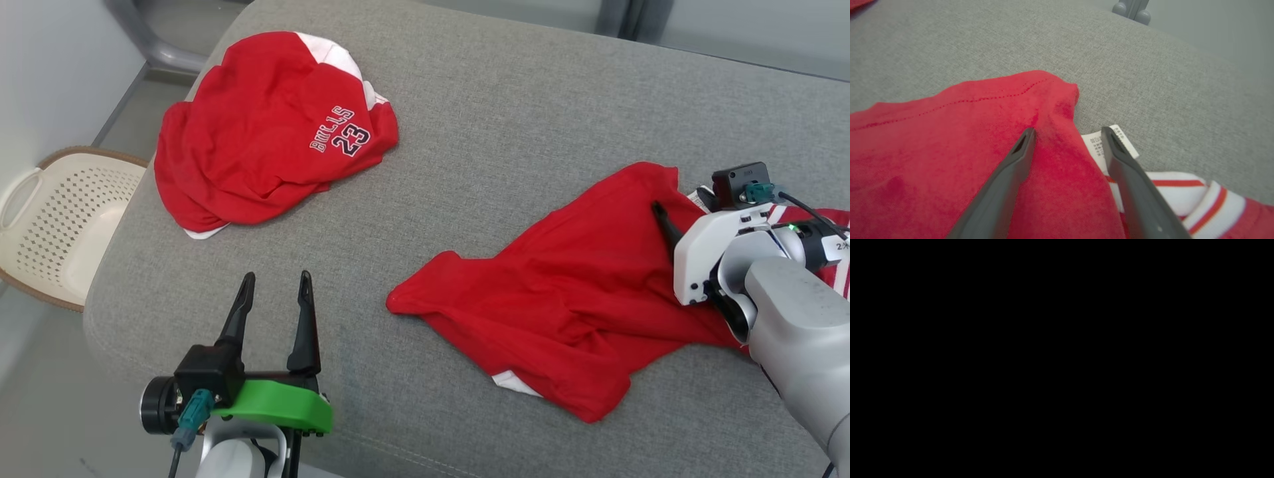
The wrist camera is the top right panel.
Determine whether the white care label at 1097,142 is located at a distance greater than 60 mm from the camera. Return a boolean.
true
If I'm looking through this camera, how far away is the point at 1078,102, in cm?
12.4 cm
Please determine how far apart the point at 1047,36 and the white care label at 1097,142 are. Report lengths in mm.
115 mm
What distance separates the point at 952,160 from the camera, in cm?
9.8 cm
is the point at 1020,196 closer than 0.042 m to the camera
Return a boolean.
false
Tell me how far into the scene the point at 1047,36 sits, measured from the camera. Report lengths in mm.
159 mm
